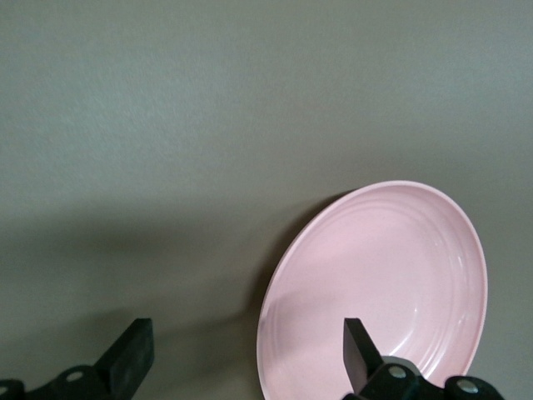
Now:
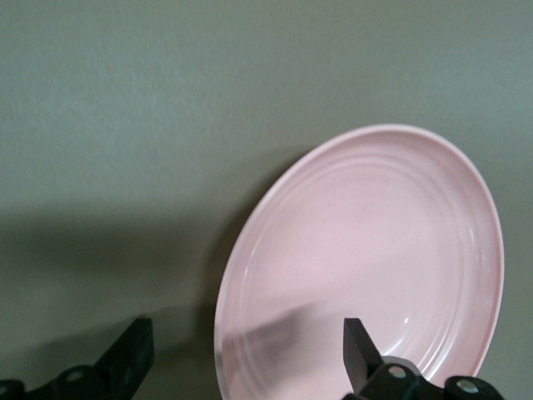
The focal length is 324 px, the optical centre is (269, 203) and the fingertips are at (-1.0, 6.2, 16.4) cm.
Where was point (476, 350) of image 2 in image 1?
[467, 350]
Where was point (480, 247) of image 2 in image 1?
[467, 271]
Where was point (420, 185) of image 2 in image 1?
[417, 221]
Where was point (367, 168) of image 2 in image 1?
[373, 210]
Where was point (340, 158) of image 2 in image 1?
[350, 206]
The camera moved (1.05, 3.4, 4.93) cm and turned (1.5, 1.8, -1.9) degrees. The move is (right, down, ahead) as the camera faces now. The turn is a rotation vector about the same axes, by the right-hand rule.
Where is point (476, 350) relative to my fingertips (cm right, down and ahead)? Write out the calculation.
Match in image 1: (467, 350)
Lens distortion: small
Without the rotation = (467, 350) rotated by (-1.5, -1.8, 1.9) degrees = (451, 364)
Parallax in x = 451 − 476 = -25 px
Pixels from centre = 451 − 269 = 182 px
Depth = (focal length × move right − pixels from centre × move ahead) / parallax = (324 × 1.05 − 182 × 4.93) / (-25) = (340.2 − 897.26) / (-25) = -557.06 / (-25) = 22.3 cm
Right of the camera ≈ 14.5 cm
Down from the camera ≈ 10.2 cm
From the fingertips = (right, down, depth) − fingertips = (14.5, 10.2, 22.3) − (-1.0, 6.2, 16.4) = (15.5, 4.0, 5.9) cm
Between the fingers? no
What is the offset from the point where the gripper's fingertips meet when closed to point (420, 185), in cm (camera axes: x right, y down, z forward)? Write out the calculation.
Match in image 1: (417, 221)
Lens distortion: small
Without the rotation = (417, 221) rotated by (-1.5, -1.8, 1.9) degrees = (404, 234)
Parallax in y = 234 − 185 = 49 px
Pixels from centre = 234 − 203 = 31 px
Depth = (focal length × move down − pixels from centre × move ahead) / parallax = (324 × 3.4 − 31 × 4.93) / 49 = (1101.6 − 152.83) / 49 = 948.77 / 49 = 19.4 cm
Right of the camera = (x − centre x) × depth / focal length = (420 − 269) × 19.4 / 324 = 9.0 cm
Down from the camera = (y − centre y) × depth / focal length = (185 − 203) × 19.4 / 324 = -1.1 cm
From the fingertips = (right, down, depth) − fingertips = (9.0, -1.1, 19.4) − (-1.0, 6.2, 16.4) = (10.0, -7.3, 3.0) cm
Between the fingers? no
